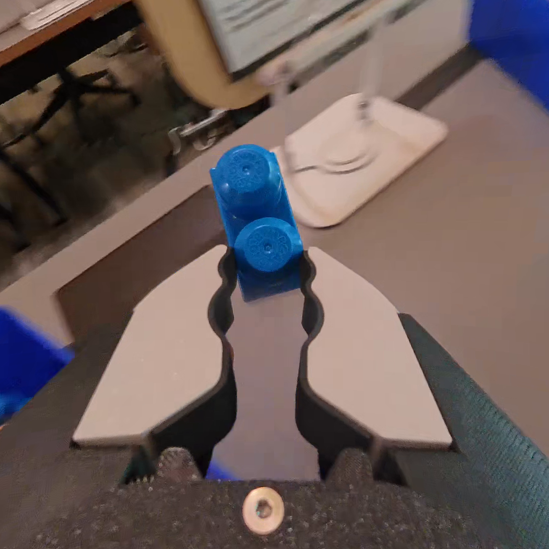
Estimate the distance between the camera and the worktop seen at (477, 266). 13.4 inches.
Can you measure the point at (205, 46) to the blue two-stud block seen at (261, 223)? 8.4 inches.
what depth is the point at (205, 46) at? 10.4 inches.
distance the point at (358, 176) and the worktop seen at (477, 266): 6.9 inches.
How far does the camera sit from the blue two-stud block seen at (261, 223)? 5.1 inches.
